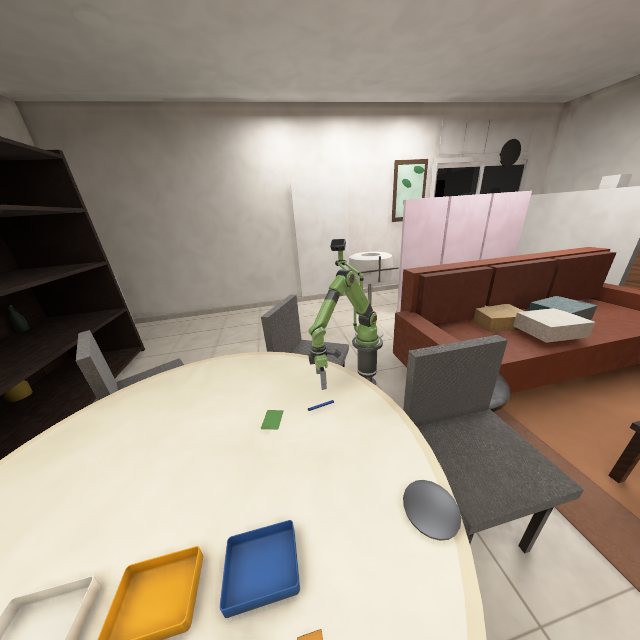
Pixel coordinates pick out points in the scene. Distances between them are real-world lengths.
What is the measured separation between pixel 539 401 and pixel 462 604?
216.9cm

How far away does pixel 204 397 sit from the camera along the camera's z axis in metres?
1.261

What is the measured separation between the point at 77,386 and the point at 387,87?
5516 millimetres

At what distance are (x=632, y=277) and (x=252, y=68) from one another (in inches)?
211.64

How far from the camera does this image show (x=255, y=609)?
22.31 inches

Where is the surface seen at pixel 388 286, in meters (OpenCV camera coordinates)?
(1.465, -0.716, 5.167)

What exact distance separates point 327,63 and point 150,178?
295.5cm

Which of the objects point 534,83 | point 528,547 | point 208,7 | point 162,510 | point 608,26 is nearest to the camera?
point 162,510

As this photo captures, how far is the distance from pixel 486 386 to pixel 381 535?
38.38 inches

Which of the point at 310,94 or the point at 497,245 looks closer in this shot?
the point at 310,94

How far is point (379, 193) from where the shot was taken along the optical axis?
449.7 cm

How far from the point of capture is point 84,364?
1320 mm

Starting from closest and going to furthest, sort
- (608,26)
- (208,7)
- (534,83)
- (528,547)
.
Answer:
(528,547), (208,7), (608,26), (534,83)

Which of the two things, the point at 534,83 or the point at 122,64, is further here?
the point at 534,83

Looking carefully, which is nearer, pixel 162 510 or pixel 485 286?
pixel 162 510

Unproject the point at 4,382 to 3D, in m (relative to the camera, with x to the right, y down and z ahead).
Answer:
(-2.268, 0.449, 1.737)

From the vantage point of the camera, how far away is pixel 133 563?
65.9cm

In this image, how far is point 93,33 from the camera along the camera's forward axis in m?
2.142

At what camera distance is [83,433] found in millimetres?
1094

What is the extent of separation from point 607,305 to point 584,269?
51.2cm

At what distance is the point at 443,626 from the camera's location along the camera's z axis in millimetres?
525

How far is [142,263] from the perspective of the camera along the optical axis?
13.560ft

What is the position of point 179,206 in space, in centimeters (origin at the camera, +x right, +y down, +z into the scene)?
(-228.6, -184.7, 393.1)
